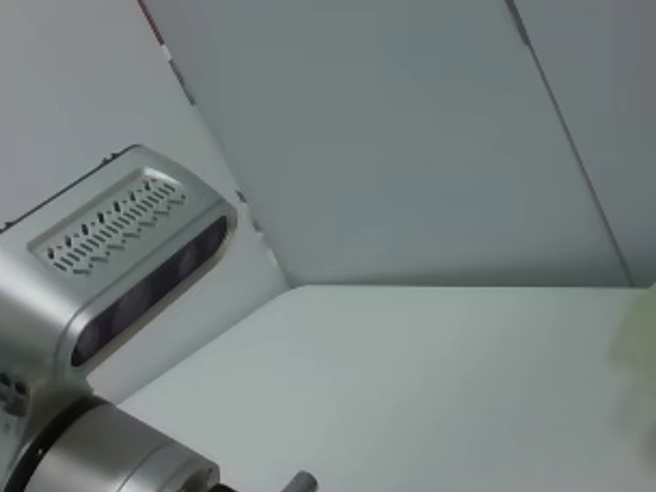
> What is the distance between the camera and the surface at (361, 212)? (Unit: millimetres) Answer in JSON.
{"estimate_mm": 1041}
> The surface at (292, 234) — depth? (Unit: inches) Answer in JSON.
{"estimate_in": 45}
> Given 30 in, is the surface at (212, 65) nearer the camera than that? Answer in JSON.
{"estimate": false}
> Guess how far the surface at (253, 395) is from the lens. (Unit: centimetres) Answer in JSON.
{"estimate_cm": 96}
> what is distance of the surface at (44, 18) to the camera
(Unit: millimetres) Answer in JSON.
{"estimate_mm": 1061}
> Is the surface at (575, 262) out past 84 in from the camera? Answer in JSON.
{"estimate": false}
